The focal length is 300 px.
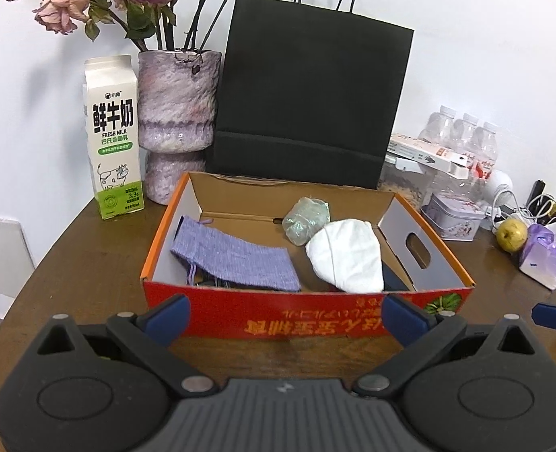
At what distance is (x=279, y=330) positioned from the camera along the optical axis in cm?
26.0

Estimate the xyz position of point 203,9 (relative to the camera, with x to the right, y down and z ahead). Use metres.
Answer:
(-0.125, -0.354, 0.387)

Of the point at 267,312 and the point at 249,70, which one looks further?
the point at 249,70

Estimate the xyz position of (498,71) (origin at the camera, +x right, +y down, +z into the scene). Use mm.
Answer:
(461, -325, 440)

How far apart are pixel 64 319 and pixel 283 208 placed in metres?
0.38

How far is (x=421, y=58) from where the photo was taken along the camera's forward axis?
443mm

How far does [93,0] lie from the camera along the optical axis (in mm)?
263

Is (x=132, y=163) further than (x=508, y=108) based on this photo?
No

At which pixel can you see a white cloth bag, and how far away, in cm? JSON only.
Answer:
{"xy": [348, 255], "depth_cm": 31.2}

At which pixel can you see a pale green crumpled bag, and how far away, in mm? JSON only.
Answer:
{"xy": [305, 215], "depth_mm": 385}

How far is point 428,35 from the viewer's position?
41.8 centimetres

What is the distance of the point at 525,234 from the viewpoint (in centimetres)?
44.0

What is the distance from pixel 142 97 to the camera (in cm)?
36.0

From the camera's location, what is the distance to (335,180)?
0.44 m

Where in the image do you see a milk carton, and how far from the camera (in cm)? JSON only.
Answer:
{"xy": [113, 138], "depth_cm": 35.0}

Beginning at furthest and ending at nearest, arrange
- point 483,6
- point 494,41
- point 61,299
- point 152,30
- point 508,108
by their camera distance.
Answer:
point 508,108
point 494,41
point 483,6
point 152,30
point 61,299

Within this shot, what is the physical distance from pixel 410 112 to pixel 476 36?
233 millimetres

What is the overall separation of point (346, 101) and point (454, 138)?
28.7 centimetres

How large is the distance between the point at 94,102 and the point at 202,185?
0.20 metres

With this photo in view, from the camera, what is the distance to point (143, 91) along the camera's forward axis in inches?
13.96

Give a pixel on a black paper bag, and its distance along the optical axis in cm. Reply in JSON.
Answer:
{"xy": [312, 95], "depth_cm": 38.1}

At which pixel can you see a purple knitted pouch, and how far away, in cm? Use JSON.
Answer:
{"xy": [235, 262], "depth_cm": 33.2}
